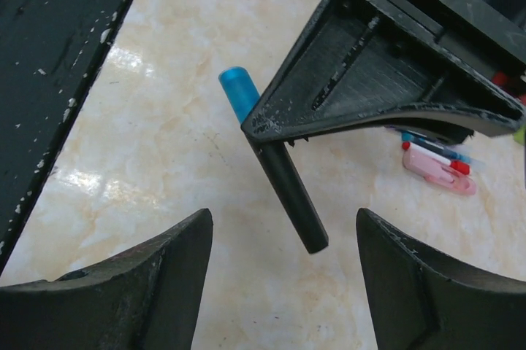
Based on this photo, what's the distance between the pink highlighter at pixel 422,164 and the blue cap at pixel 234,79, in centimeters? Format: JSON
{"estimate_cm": 26.2}
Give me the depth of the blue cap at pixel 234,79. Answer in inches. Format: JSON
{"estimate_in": 6.2}
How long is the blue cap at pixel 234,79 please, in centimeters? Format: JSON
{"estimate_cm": 2.4}
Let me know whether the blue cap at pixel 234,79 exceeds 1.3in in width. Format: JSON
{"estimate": false}
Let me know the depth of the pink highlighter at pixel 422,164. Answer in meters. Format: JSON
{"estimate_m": 0.351}
